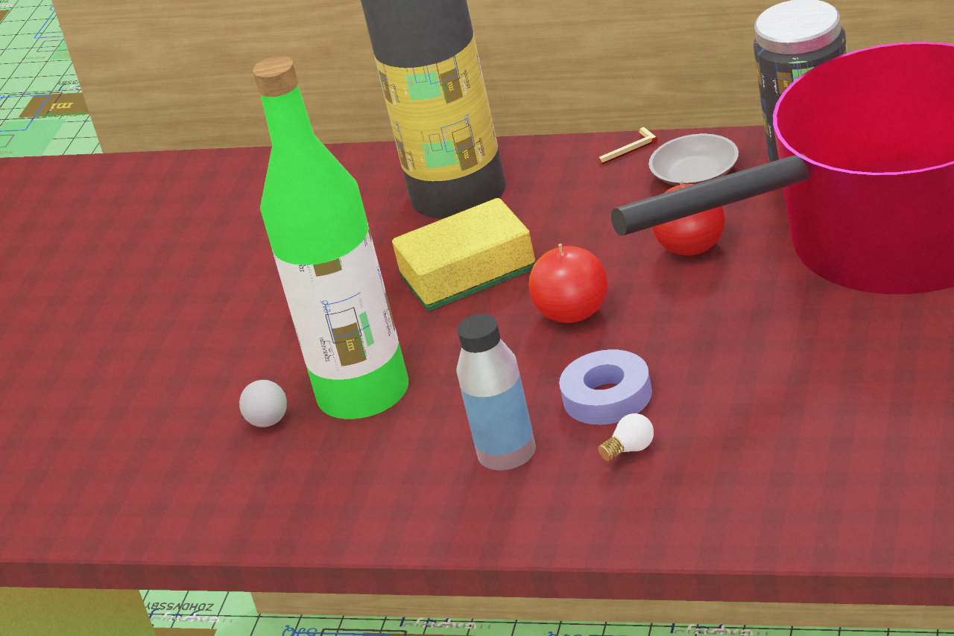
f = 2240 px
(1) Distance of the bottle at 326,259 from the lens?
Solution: Roughly 1.69 meters
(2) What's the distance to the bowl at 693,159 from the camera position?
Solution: Roughly 1.98 meters
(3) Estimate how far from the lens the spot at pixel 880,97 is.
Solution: Roughly 1.88 meters
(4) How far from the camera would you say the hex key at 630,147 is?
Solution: Roughly 2.01 meters
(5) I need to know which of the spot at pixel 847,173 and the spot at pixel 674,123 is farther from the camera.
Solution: The spot at pixel 674,123
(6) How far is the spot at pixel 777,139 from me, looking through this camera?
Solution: Roughly 1.78 meters
